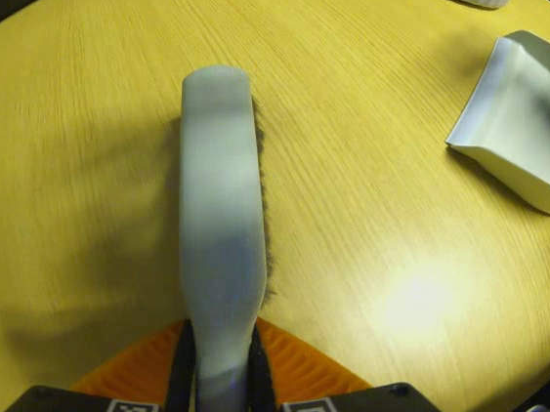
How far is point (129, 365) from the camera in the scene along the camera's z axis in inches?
3.27

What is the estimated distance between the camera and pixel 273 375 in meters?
0.09

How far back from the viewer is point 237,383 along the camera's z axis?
0.314 feet

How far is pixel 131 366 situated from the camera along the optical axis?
83 millimetres

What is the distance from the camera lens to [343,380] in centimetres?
8.6

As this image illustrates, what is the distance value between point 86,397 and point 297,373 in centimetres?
6.5

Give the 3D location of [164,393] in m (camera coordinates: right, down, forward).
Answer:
(-0.028, 0.064, 0.072)

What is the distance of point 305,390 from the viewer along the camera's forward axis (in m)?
0.08

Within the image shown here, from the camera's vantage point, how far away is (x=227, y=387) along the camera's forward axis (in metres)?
0.09

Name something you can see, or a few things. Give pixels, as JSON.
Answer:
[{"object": "dustpan", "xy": [547, 129]}, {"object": "yellow desktop", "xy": [54, 168]}, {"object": "small broom", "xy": [220, 197]}]

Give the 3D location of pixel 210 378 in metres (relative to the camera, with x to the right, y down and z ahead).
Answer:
(-0.019, 0.071, 0.095)

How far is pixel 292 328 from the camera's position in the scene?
0.15 metres
